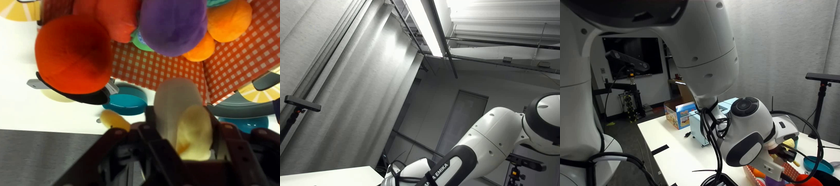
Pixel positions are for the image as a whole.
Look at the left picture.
Width-wise, the large red-orange plush at x=74, y=54 comes in at 7 cm.
In this photo, of the basket at x=266, y=55 and the black pan at x=91, y=97, the more distant one is the black pan.
